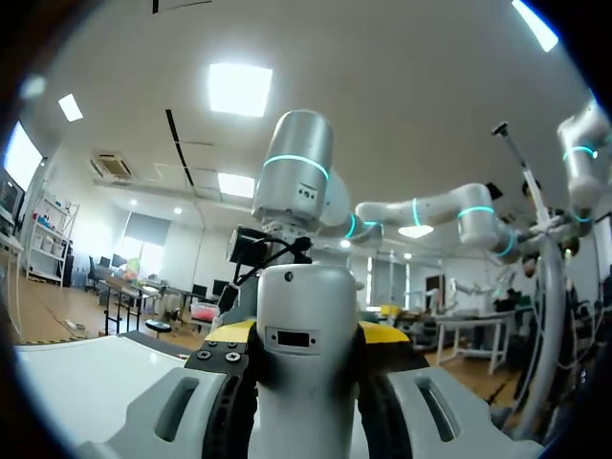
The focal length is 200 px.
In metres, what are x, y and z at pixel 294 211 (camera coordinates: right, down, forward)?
(-0.020, -0.029, 0.239)

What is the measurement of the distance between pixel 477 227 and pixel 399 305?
15.554ft

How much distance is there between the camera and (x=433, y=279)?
497.5 cm

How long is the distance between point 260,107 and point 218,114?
51.9 cm

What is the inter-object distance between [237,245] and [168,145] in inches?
116.69

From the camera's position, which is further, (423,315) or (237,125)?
(423,315)

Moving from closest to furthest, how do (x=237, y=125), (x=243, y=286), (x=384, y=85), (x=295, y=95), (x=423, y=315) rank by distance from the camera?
1. (x=243, y=286)
2. (x=384, y=85)
3. (x=295, y=95)
4. (x=237, y=125)
5. (x=423, y=315)

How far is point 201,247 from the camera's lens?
4.480 m

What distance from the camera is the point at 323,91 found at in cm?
148.1

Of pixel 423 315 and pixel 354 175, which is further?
pixel 423 315

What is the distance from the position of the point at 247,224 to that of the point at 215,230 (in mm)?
1007

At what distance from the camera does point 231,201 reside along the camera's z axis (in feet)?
12.034

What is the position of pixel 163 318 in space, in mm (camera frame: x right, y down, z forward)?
(-2494, 1388, 2540)

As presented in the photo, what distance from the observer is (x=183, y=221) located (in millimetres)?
4430

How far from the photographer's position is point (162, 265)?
12.925 ft

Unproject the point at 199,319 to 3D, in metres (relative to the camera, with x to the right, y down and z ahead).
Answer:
(-0.729, 0.545, 1.102)

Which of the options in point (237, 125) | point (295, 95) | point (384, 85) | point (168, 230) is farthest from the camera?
point (168, 230)

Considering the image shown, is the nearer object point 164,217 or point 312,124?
point 312,124

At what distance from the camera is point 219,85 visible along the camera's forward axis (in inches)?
51.91

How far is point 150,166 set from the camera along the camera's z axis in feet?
8.215

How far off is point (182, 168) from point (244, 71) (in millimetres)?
2109

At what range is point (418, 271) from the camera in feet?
16.125

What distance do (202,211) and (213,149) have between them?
6.748ft
